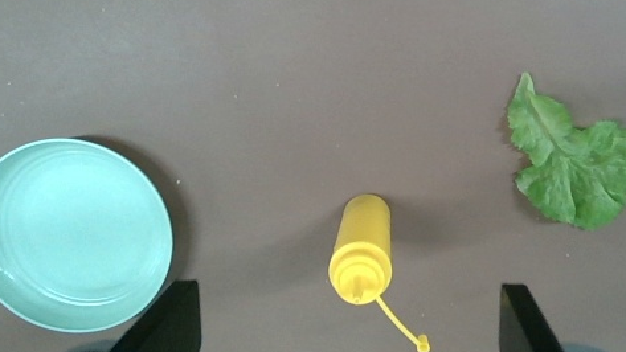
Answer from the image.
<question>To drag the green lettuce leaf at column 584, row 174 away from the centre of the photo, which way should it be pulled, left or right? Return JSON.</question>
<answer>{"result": "right"}</answer>
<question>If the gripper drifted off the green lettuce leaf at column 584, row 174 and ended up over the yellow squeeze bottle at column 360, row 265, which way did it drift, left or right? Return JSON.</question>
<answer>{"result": "left"}</answer>
